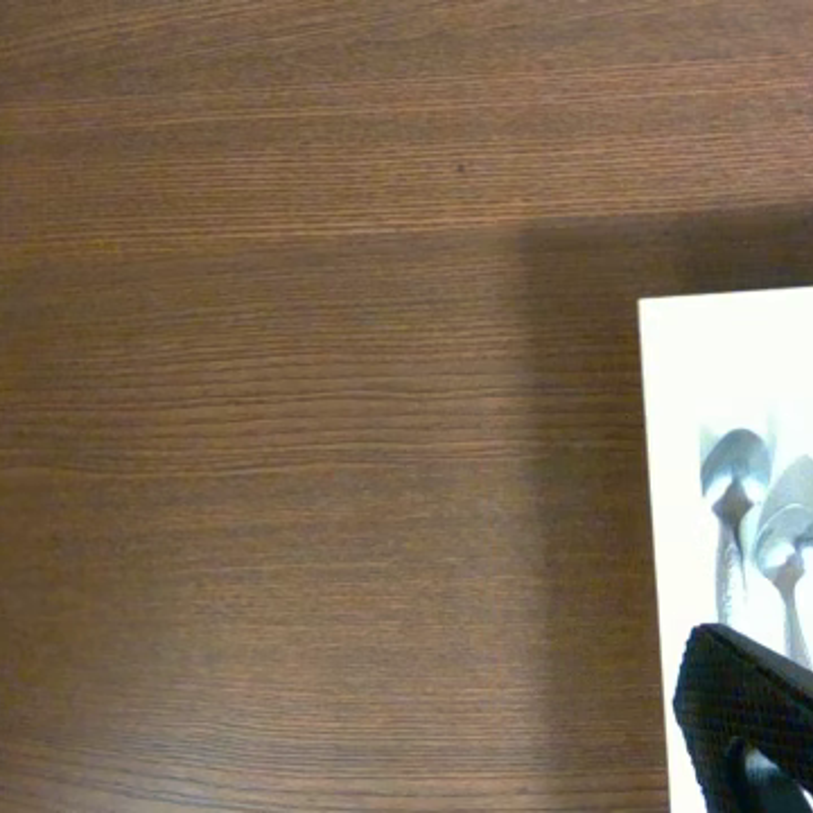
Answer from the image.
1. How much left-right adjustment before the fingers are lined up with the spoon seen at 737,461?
0.172 meters to the right
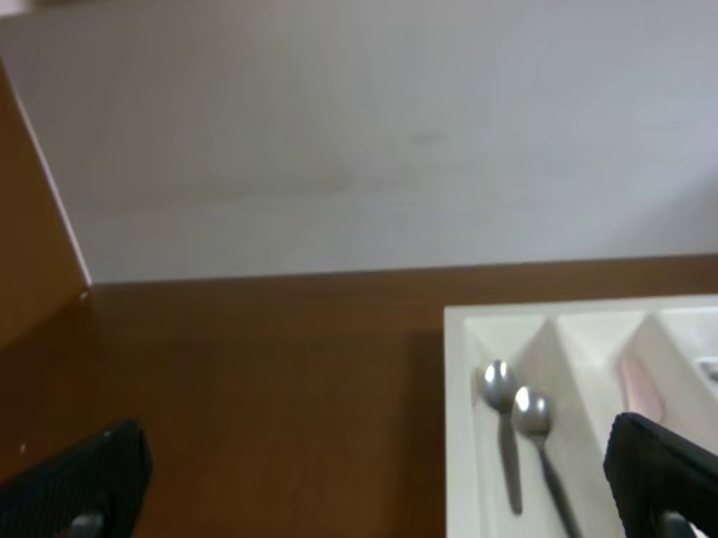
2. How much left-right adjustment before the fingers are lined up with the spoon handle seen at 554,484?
0.115 meters to the right
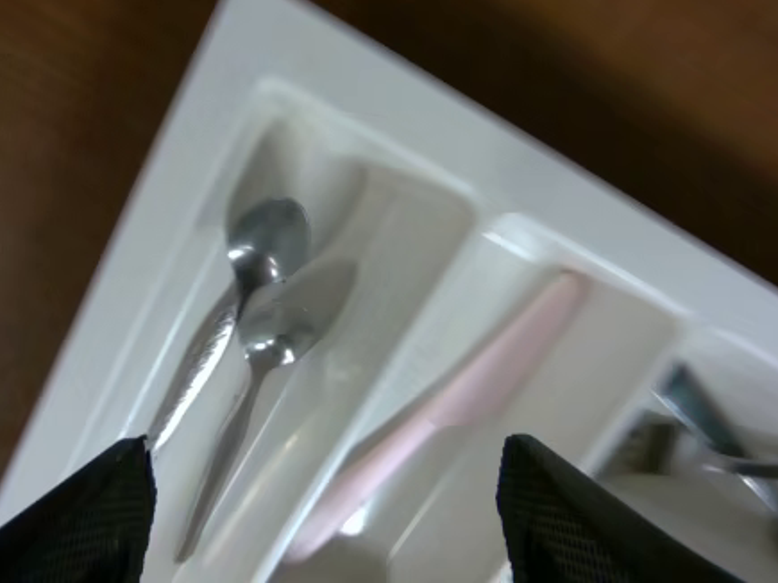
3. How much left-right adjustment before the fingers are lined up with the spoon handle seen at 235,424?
0.039 meters to the left
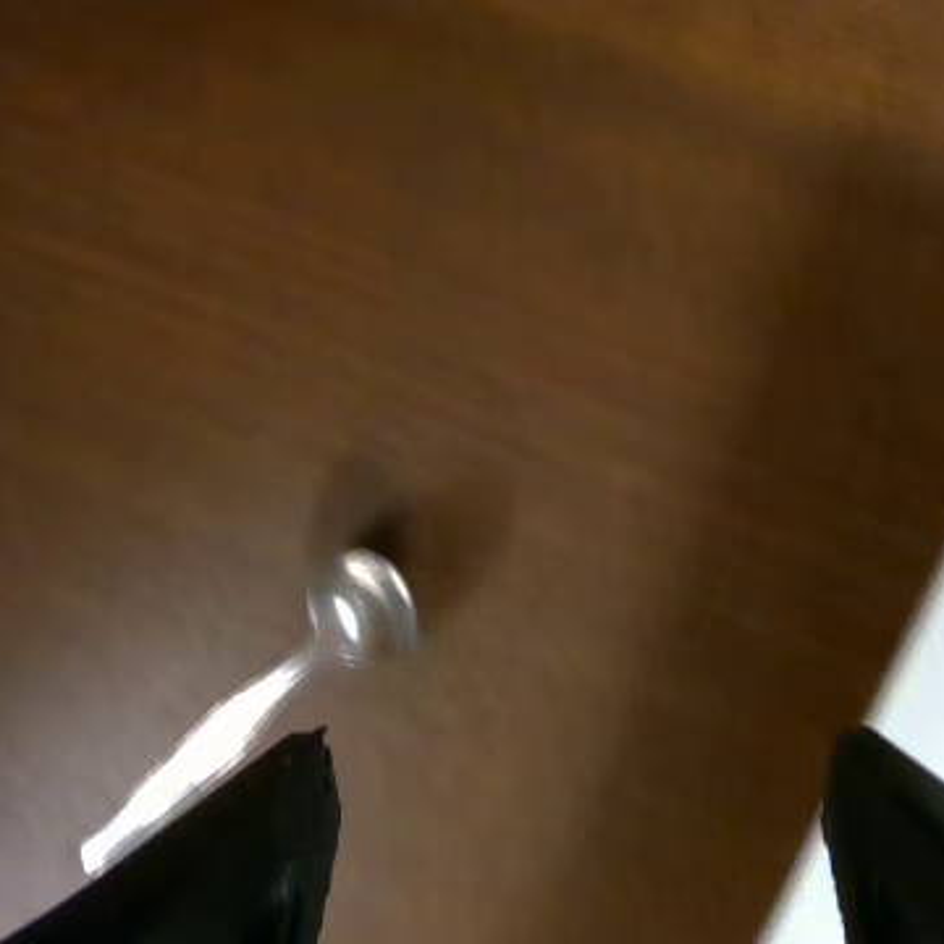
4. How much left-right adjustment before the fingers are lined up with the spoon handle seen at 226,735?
0.091 meters to the left
